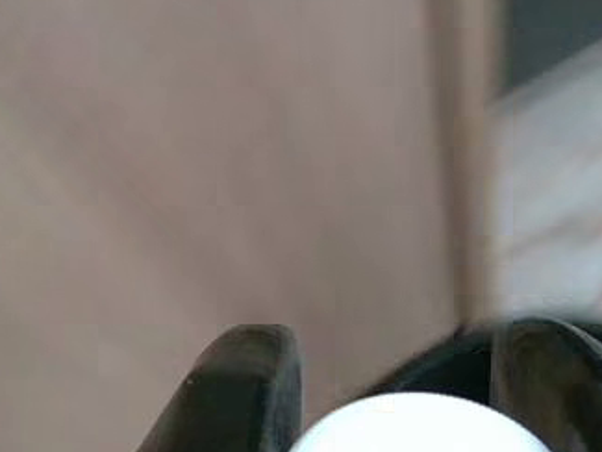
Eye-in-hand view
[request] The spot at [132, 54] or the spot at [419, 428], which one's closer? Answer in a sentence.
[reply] The spot at [419, 428] is closest.
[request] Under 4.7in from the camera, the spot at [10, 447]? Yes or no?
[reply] no
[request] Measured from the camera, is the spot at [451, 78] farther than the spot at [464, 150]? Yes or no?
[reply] no
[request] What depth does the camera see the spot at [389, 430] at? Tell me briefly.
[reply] Around 2.9in.
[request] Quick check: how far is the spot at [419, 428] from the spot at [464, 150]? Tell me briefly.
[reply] Around 9.0in, point to point.
